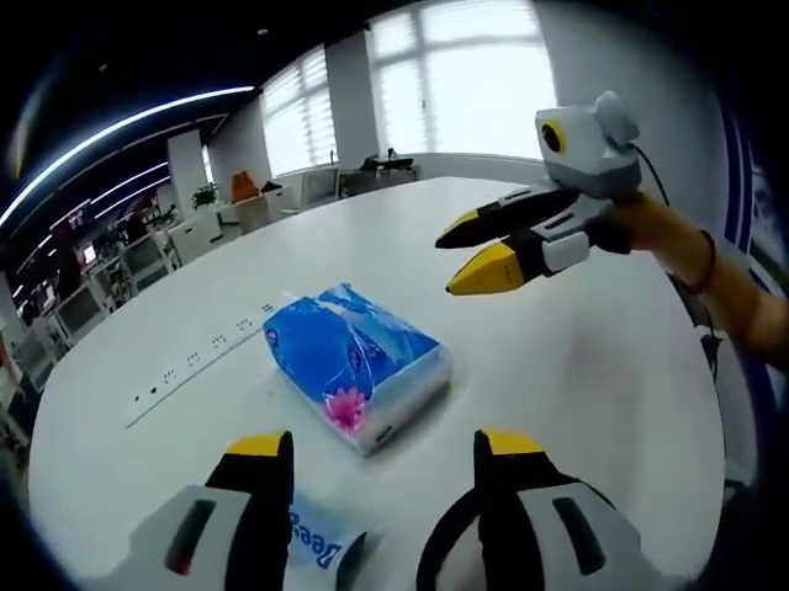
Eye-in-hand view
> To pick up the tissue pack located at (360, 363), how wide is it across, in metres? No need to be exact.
The tissue pack located at (360, 363): about 0.09 m.
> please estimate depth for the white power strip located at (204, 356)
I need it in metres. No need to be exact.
0.26 m, roughly.
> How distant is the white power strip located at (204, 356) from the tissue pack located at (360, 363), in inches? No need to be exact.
Around 9 in.
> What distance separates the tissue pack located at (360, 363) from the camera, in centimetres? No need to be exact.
About 16 cm from the camera.
